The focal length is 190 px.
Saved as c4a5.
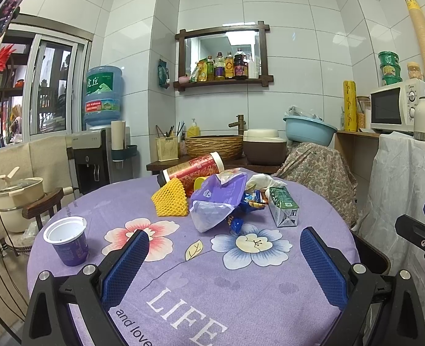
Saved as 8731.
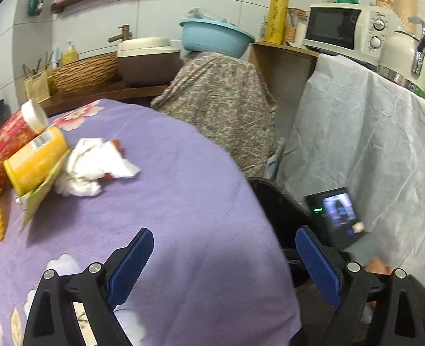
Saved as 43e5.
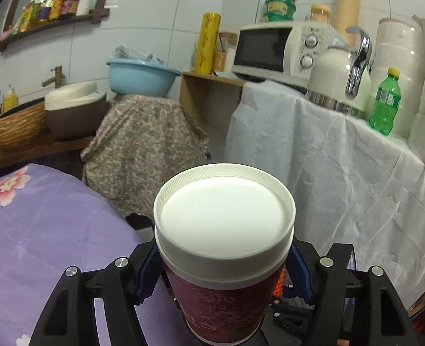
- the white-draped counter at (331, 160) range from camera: 34.0 centimeters.
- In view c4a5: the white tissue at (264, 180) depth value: 45.9 centimeters.
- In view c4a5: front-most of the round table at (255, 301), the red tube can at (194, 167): The round table.
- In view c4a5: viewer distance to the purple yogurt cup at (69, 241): 21.2 centimeters.
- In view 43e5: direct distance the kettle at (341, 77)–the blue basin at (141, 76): 65.2 centimeters.
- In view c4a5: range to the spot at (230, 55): 121.8 centimeters.
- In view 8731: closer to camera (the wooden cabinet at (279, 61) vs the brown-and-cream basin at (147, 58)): The brown-and-cream basin.
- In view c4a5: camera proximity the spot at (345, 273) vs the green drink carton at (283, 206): The spot at (345, 273).
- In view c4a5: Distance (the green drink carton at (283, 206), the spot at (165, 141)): 100.3 centimeters.
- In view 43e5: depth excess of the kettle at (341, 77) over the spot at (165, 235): 23.2 centimeters.
